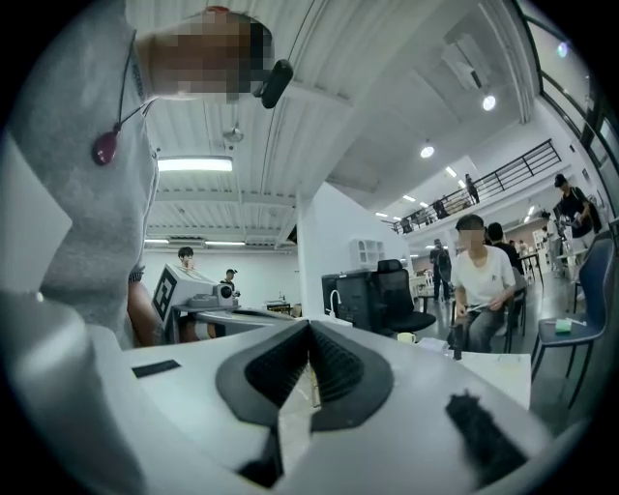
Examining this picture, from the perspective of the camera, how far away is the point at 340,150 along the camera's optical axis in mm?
1467

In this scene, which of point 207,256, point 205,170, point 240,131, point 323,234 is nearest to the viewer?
point 240,131

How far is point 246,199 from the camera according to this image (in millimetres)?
2419

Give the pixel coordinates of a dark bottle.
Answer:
(458, 345)

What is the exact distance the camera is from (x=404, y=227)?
622.6 centimetres

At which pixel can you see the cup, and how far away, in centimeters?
[408, 336], 67.0 centimeters

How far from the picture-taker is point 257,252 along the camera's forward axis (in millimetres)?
4738

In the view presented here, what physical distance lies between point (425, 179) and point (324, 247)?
571.7 cm

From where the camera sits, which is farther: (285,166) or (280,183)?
(280,183)

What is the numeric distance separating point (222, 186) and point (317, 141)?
1703 mm

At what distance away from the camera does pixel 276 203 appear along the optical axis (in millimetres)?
2596

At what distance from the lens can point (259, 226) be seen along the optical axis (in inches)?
156.18

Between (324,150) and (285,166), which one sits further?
(285,166)

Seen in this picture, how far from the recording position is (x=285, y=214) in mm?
3414

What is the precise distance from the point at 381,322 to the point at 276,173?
2440 millimetres

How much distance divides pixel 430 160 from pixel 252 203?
690.6 centimetres

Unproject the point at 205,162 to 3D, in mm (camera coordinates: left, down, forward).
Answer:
(1170, -967, 1288)

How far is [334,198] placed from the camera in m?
3.63

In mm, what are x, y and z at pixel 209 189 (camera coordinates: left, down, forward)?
(1778, -1048, 2178)
